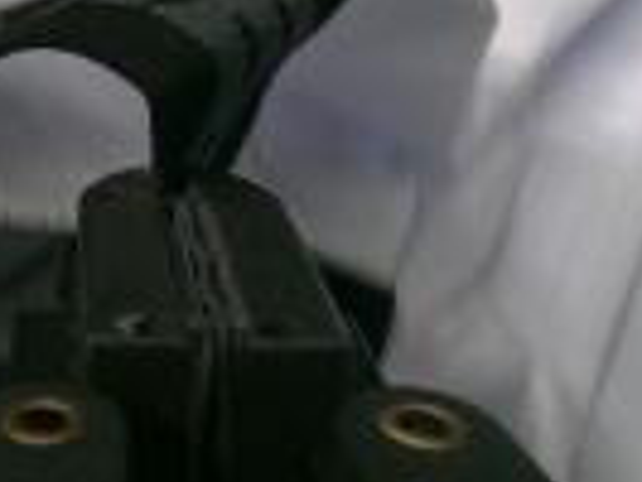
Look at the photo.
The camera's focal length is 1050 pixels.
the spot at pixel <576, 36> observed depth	21.1 cm
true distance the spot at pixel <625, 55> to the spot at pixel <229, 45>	12.4 cm
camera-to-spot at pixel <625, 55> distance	20.7 cm
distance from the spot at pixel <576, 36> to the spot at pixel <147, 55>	13.0 cm
